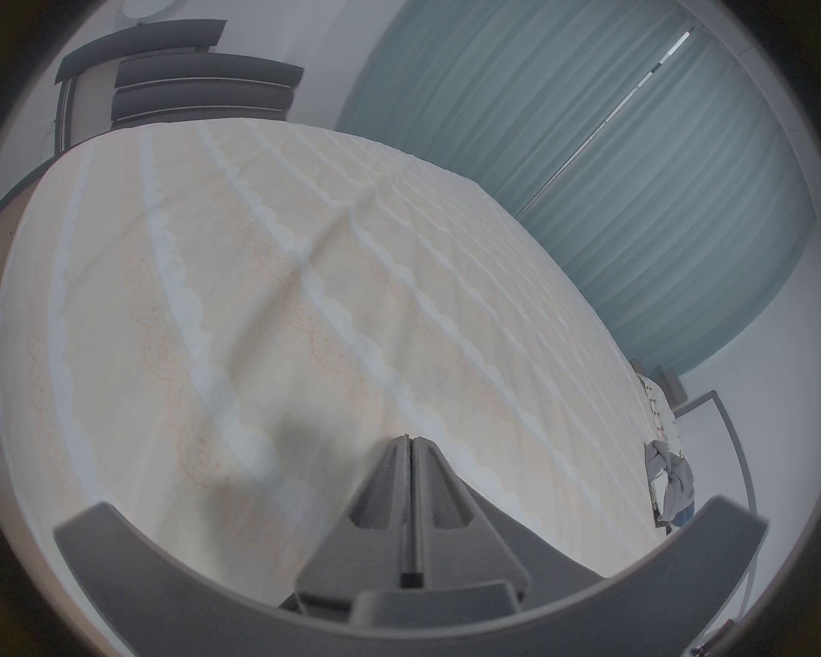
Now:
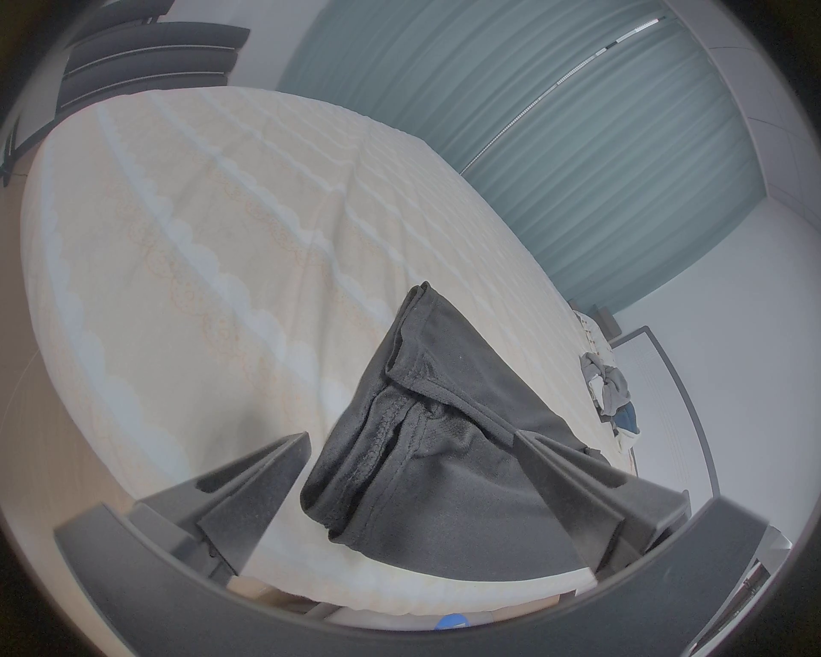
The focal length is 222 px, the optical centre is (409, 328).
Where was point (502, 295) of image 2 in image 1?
[563, 395]
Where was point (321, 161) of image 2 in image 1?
[307, 205]
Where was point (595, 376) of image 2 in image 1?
[660, 472]
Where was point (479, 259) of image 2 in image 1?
[534, 339]
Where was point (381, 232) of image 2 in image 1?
[362, 322]
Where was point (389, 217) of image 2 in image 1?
[391, 288]
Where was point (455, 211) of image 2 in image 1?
[506, 265]
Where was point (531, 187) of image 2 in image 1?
[593, 232]
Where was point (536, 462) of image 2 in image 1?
on the gripper
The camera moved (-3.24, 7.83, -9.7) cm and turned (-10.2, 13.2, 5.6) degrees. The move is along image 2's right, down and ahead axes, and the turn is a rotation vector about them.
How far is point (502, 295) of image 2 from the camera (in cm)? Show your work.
In image 1: (563, 395)
Lens distortion: too large to triangulate
Depth ≈ 37.7 cm
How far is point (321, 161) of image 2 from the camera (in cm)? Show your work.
In image 1: (307, 205)
Lens distortion: too large to triangulate
Depth ≈ 22.6 cm
